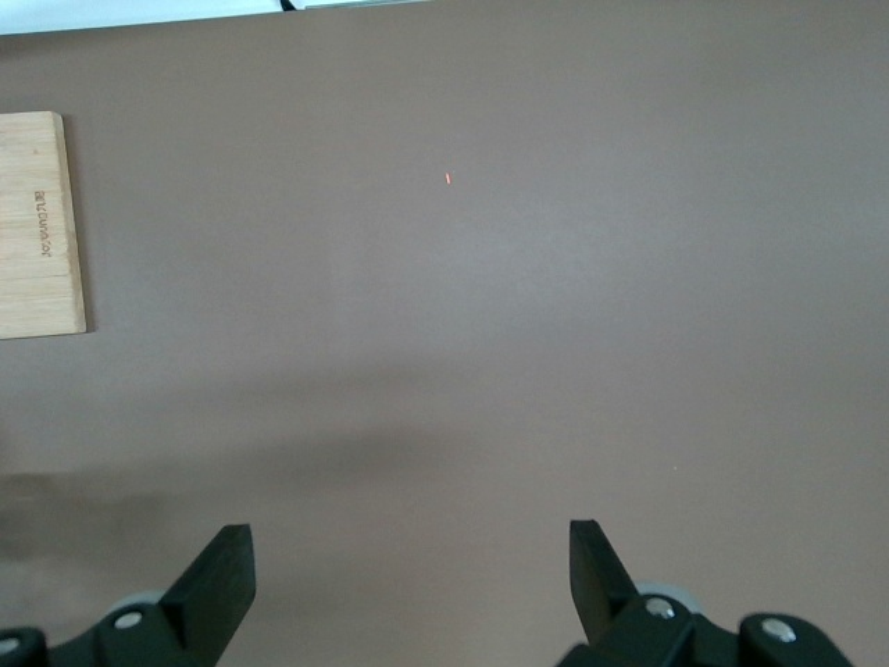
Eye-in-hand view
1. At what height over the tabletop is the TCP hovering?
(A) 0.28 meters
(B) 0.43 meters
B
